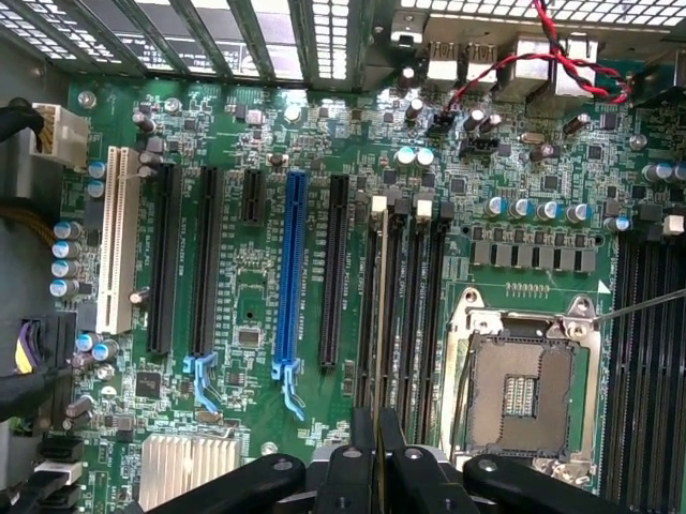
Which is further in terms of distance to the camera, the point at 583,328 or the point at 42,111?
the point at 583,328

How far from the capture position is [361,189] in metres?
0.21

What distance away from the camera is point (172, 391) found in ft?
0.68

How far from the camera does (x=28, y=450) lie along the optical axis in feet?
0.65

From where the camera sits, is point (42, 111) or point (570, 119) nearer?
point (42, 111)

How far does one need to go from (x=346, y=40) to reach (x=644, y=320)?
191 millimetres

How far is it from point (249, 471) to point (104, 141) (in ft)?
0.59

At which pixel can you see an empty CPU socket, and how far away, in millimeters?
(520, 391), 207 millimeters

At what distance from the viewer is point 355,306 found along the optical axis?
207 millimetres

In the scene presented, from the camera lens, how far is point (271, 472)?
0.10 meters

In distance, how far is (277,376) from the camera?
0.633 ft

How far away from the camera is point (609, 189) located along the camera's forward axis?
8.16 inches

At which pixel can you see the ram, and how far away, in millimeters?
(377, 322), 203 millimeters

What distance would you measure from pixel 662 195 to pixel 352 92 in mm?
163

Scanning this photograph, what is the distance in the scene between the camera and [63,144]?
7.35 inches

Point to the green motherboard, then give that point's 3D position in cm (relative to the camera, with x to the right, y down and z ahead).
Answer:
(248,322), at (-4.6, 3.0, 20.7)

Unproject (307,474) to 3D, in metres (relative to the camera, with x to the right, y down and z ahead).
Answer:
(-0.009, 0.053, 0.103)

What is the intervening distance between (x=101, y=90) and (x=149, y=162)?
0.157 feet

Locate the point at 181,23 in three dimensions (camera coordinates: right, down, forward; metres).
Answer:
(-0.060, -0.090, 0.157)
